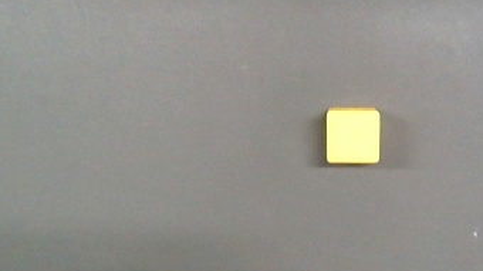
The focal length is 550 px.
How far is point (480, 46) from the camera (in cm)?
56.6
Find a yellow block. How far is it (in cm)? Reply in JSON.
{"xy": [353, 136], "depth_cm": 52.1}
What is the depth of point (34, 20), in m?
0.585
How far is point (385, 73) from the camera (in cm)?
57.3
